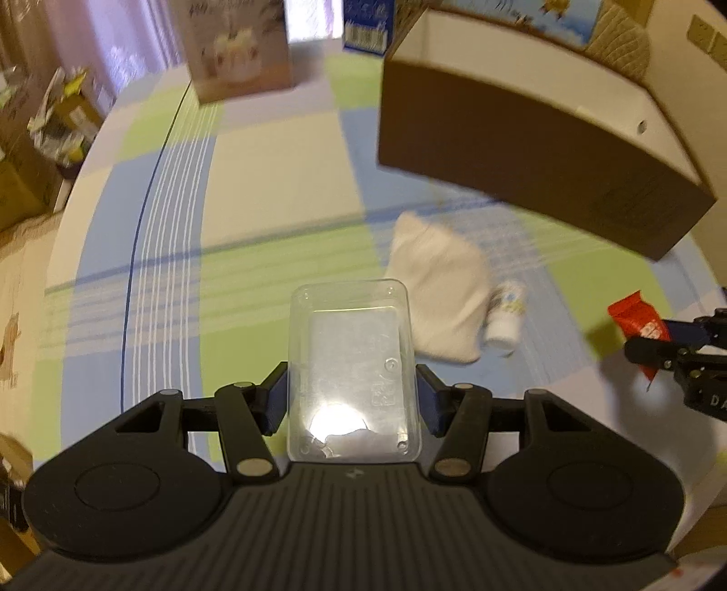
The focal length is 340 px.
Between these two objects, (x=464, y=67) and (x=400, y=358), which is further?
(x=464, y=67)

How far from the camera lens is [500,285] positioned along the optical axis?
23.0 centimetres

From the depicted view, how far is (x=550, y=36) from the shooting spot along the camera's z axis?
0.30m

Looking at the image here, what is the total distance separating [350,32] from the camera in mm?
427

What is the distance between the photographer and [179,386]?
21.1cm

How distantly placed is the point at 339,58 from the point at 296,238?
0.36 m

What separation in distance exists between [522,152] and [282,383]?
253mm

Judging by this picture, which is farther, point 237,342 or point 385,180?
point 385,180

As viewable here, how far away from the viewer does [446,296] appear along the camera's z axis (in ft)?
0.69

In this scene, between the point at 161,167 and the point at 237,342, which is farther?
the point at 161,167

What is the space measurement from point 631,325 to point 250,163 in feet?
1.18

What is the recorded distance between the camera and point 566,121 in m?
0.20

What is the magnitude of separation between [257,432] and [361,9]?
21.72 inches

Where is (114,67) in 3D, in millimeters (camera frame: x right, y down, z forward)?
(-1025, -945, 926)

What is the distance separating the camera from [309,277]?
0.841 feet

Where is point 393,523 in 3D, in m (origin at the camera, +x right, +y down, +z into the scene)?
(0.006, 0.039, 0.046)

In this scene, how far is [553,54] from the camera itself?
1.033 feet
